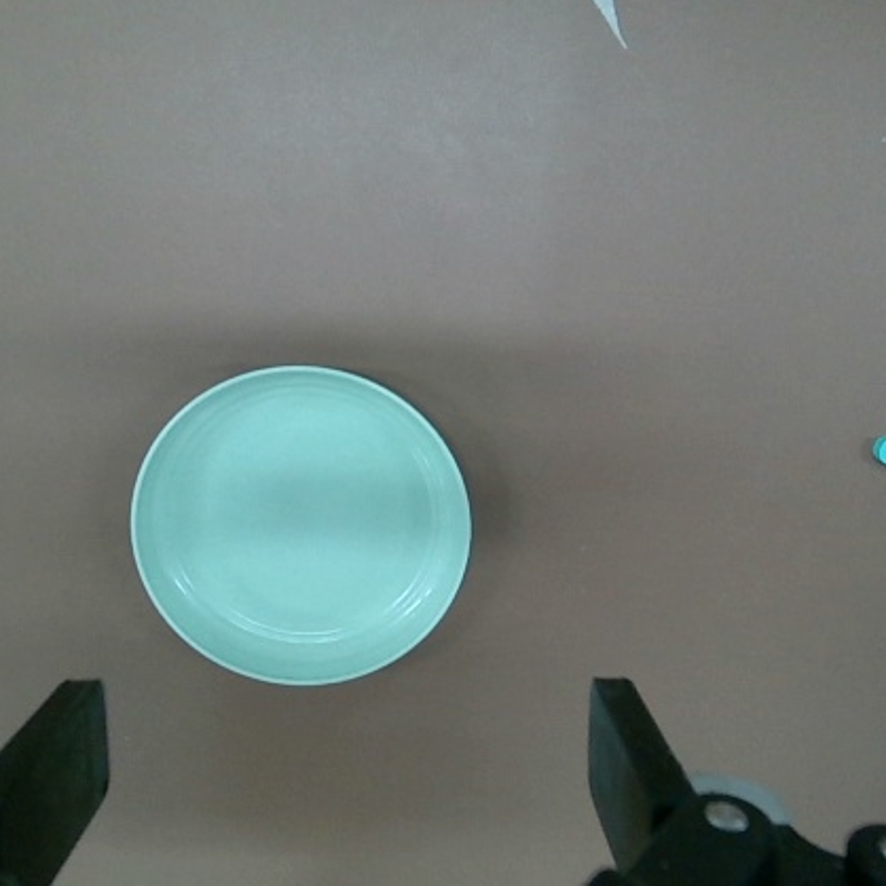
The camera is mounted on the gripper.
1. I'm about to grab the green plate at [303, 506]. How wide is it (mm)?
Around 198 mm across.
